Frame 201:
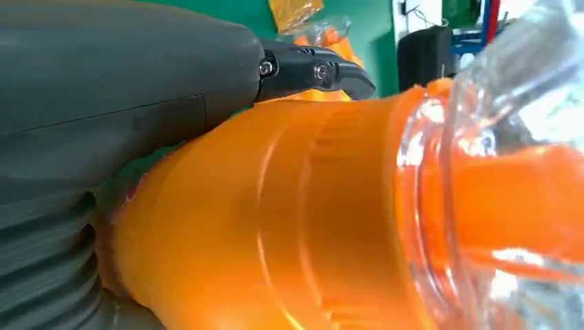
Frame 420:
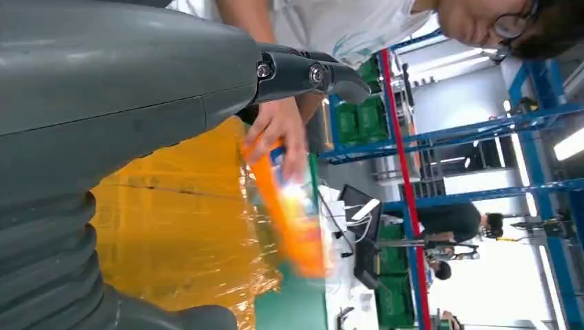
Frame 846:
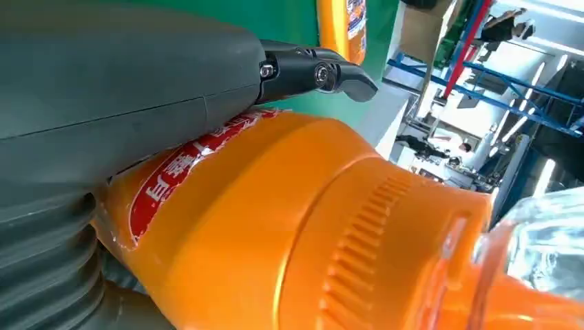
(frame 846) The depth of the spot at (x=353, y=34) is 17.2 inches.
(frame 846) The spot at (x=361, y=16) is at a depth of 17.0 inches.
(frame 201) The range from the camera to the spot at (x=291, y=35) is 14.3 inches.
